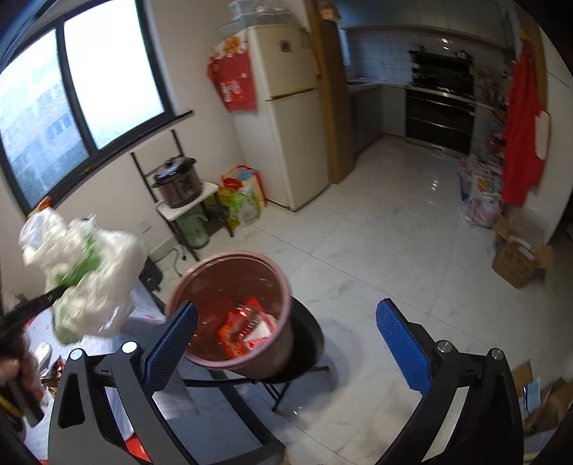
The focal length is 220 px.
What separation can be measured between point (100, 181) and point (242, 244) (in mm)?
1138

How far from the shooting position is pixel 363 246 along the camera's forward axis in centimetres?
132.4

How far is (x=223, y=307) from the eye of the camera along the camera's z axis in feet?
1.697

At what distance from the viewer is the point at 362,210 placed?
157.9 centimetres

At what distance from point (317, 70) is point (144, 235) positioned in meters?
1.777

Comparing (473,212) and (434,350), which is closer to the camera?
(434,350)

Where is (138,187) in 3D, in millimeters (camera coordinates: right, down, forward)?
(-1050, -356, 1285)

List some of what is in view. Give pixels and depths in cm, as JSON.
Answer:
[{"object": "fridge", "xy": [286, 114], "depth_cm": 123.3}, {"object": "black stool", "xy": [308, 339], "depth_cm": 56.8}, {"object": "pink trash bin", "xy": [247, 257], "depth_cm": 46.1}, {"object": "cooker", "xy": [179, 186], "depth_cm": 115.4}]

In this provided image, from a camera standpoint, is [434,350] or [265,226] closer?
[434,350]

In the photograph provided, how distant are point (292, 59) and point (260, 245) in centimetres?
128.0

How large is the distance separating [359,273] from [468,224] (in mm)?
1022

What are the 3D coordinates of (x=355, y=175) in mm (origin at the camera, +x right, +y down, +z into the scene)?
(658, -595, 1959)

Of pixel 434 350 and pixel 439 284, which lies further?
pixel 439 284

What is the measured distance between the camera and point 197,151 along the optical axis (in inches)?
59.83

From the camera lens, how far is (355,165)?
210.6cm

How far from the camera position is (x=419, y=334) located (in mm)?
72

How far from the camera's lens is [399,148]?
2287mm

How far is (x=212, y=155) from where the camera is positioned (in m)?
1.625
